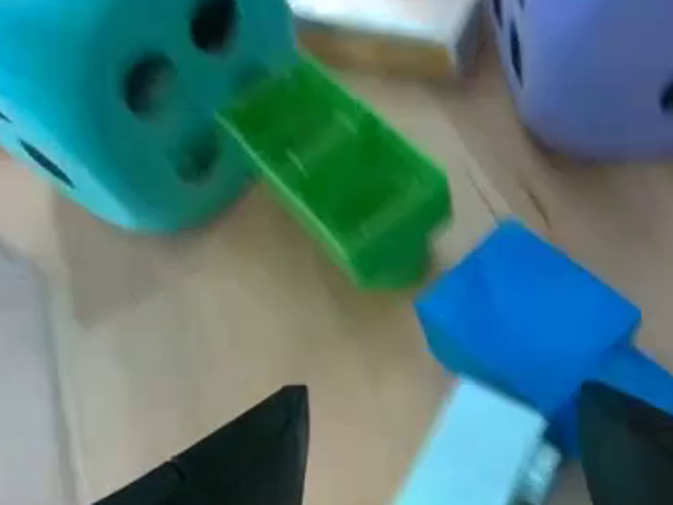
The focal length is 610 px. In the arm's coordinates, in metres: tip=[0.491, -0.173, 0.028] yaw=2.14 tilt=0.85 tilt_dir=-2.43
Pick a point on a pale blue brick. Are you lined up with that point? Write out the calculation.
Pale blue brick: pixel (472, 477)
Going straight down, the gripper lands at: (452, 425)
Error right in the picture ≈ 0.004 m
Error up in the picture ≈ -0.011 m
Picture right, in the arm's axes = (cos(yaw), sin(yaw)) = (cos(2.14), sin(2.14)) = (-0.539, 0.842)
Picture up, in the arm's axes = (-sin(yaw), cos(yaw)) = (-0.842, -0.539)
Move = error right · picture right + error up · picture up = 0.004 · (-0.539, 0.842) + (-0.011) · (-0.842, -0.539) = (0.007, 0.009) m
Target = tip + move = (0.491, -0.173) + (0.007, 0.009) = (0.498, -0.164) m
Distance to move = √(0.007² + 0.009²) = 0.011 m
Lined up (within 0.02 m)? 0.011 < 0.02, so yes
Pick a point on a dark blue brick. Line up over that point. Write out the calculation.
Dark blue brick: pixel (524, 324)
Going straight down, the gripper lands at: (452, 425)
Error right in the picture ≈ 0.016 m
Error up in the picture ≈ 0.019 m
Picture right, in the arm's axes = (cos(yaw), sin(yaw)) = (cos(2.14), sin(2.14)) = (-0.539, 0.842)
Picture up, in the arm's axes = (-sin(yaw), cos(yaw)) = (-0.842, -0.539)
Move = error right · picture right + error up · picture up = 0.016 · (-0.539, 0.842) + 0.019 · (-0.842, -0.539) = (-0.025, 0.003) m
Target = tip + move = (0.491, -0.173) + (-0.025, 0.003) = (0.466, -0.170) m
Distance to move = √((-0.025)² + 0.003²) = 0.025 m
Lined up already (within 0.02 m)? 0.025 ≥ 0.02, so no
